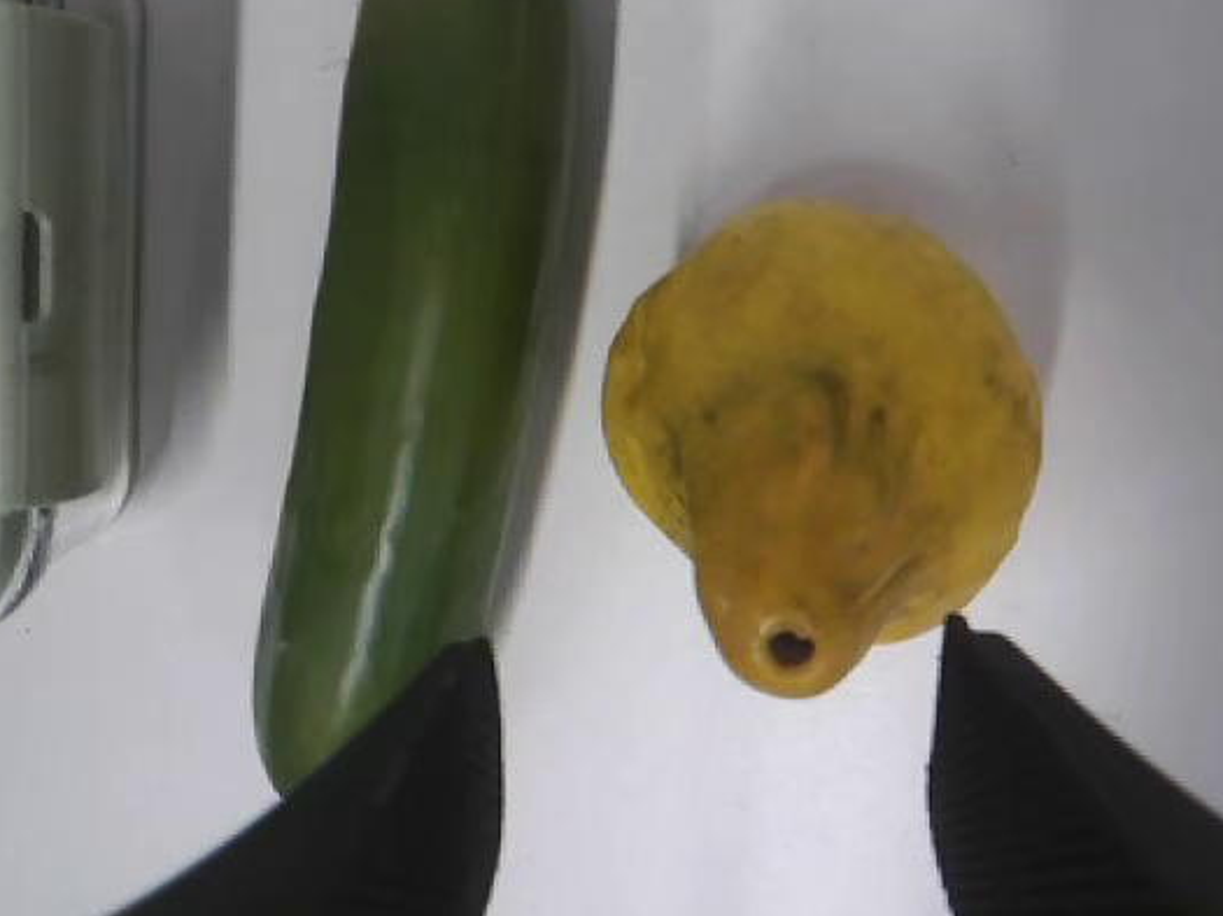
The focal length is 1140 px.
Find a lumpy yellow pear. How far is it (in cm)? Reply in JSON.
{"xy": [823, 413], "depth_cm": 15.5}
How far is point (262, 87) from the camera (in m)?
0.23
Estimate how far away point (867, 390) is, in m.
0.16
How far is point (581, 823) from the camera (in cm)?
25.1
